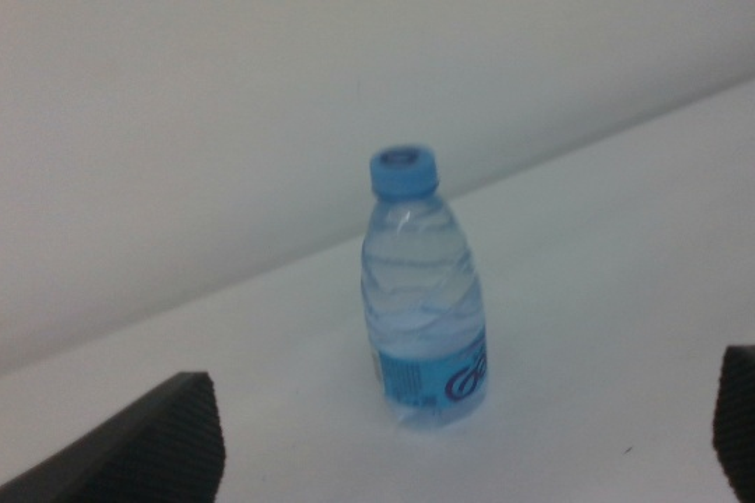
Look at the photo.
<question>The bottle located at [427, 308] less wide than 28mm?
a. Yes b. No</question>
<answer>b</answer>
